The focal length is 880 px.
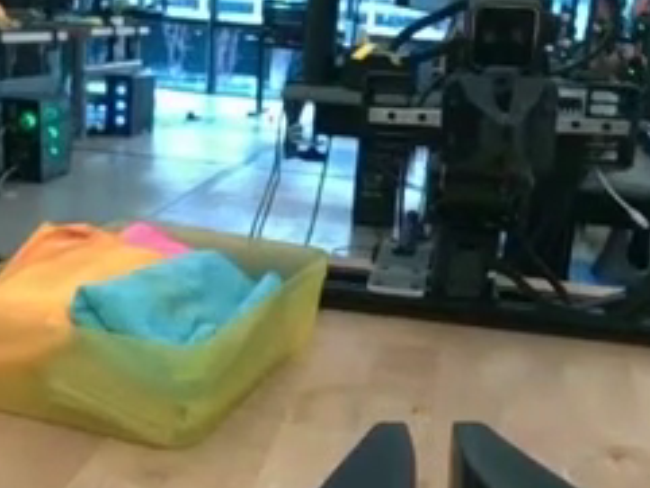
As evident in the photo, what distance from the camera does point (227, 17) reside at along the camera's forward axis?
16.217 ft

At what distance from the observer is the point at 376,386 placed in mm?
609

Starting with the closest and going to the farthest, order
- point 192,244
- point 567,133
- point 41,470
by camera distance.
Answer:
point 41,470, point 567,133, point 192,244

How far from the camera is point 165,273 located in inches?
22.74

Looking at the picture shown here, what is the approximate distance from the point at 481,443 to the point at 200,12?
510.0 centimetres

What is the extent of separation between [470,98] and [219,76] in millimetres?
4584

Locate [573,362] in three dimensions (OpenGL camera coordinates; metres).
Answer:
(0.197, -0.095, -0.683)

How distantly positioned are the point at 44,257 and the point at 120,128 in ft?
15.81

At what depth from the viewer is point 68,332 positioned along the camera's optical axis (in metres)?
0.49

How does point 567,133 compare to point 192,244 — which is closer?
point 567,133

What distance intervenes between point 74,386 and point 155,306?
0.07m

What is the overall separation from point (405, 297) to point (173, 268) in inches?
9.57

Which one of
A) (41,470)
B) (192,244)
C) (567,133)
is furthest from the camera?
(192,244)

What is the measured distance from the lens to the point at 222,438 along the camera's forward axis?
521 mm

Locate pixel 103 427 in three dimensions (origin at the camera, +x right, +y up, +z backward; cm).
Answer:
(-12.8, -10.7, -50.3)

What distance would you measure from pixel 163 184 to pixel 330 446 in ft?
12.80

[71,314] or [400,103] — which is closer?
[71,314]

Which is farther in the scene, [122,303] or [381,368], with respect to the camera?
[381,368]

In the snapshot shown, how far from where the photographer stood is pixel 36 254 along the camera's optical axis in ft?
1.96

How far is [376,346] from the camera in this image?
2.254 ft

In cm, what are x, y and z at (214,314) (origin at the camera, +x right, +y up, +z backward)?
(-7.1, -4.6, -56.6)

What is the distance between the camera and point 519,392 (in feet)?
2.02

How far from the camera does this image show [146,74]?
16.561 feet
